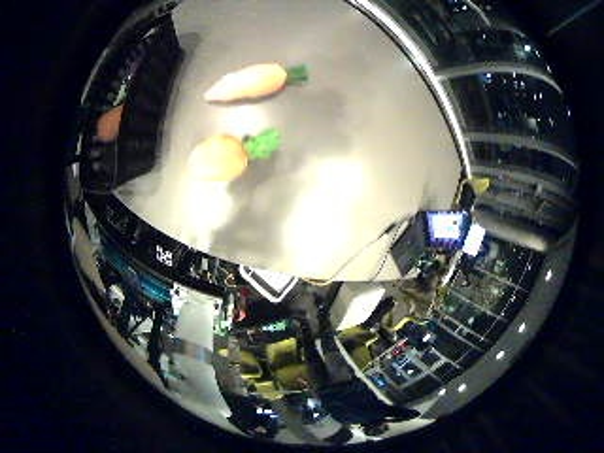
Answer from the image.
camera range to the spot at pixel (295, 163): 32.5 centimetres
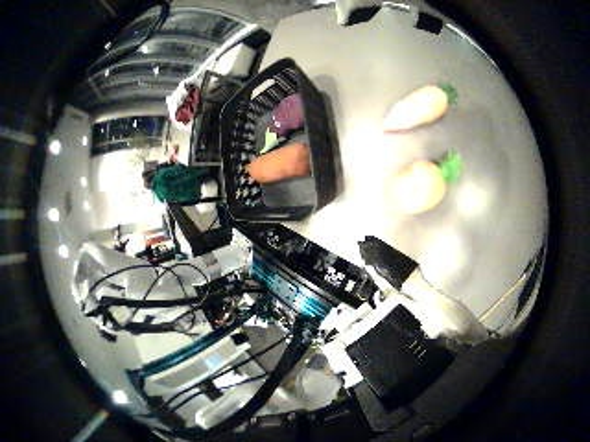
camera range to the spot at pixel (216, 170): 205.0 centimetres
